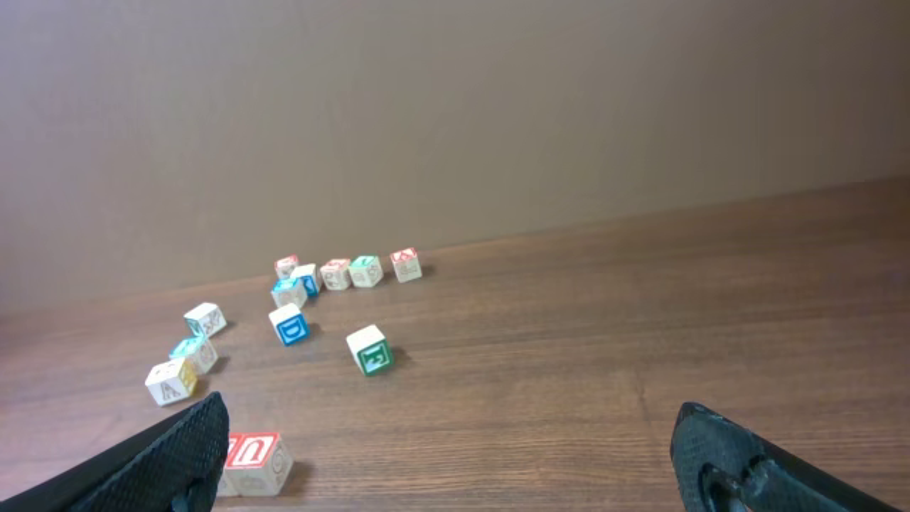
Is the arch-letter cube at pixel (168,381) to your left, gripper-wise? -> Yes.
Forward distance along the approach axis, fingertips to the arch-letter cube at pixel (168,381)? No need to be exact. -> 0.27 m.
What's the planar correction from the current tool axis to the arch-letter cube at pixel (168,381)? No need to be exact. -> Left: 0.27 m; down: 0.22 m.
